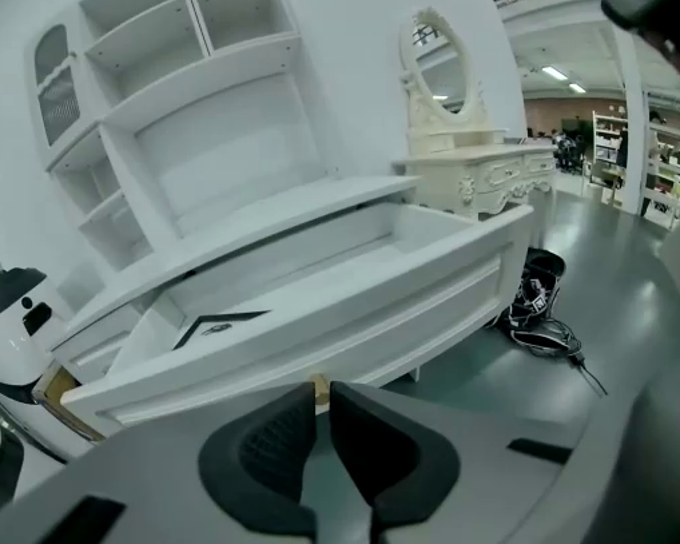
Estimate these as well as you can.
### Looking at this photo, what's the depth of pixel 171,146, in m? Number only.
0.628

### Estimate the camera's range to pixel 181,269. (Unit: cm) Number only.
30.0

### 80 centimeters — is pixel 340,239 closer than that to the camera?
Yes

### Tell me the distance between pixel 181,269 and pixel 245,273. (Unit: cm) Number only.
14.3

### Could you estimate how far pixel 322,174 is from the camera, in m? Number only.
0.912

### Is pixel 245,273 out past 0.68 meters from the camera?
No

